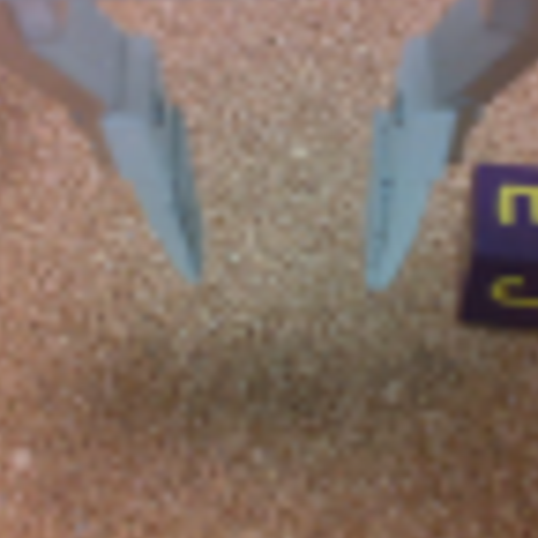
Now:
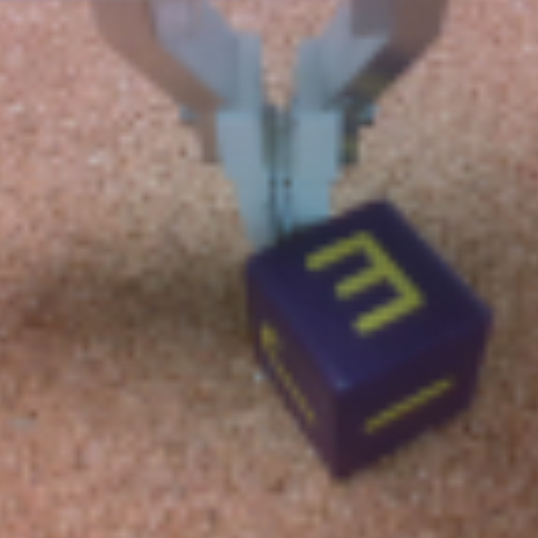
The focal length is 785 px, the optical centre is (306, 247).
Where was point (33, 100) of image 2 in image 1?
[371, 48]
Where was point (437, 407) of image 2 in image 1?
out of view
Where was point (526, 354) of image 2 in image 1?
out of view
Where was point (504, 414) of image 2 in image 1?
out of view
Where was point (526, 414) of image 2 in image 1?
out of view
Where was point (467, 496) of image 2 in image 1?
out of view
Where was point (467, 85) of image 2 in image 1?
out of view
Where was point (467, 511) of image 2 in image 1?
out of view
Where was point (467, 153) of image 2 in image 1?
out of view
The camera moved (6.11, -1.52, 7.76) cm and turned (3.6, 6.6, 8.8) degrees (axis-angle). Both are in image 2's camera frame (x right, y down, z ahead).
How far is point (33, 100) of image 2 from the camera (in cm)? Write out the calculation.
Same point in image 1: (371, 48)
Lens distortion: small
Without the rotation = (371, 48) rotated by (-3.6, -6.6, -8.8) degrees = (253, 99)
Parallax in x = 253 − 33 = 220 px
Pixels from centre = 253 − 306 = -53 px
Depth = (focal length × move right − pixels from centre × move ahead) / parallax = (785 × 6.11 − (-53) × 7.76) / 220 = (4796.35 − (-411.28)) / 220 = 5207.63 / 220 = 23.7 cm
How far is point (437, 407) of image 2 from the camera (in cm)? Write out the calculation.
Same point in image 1: out of view, so can't triangulate
Depth ≈ 15.7 cm
